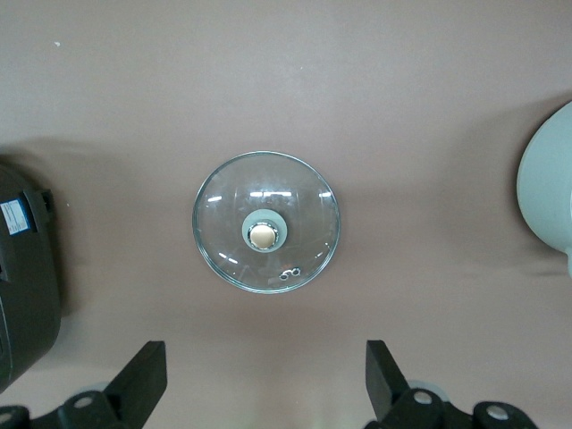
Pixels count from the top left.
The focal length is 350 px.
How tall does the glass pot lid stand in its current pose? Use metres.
0.060
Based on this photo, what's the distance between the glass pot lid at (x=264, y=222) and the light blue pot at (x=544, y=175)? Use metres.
0.394
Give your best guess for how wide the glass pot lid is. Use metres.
0.239
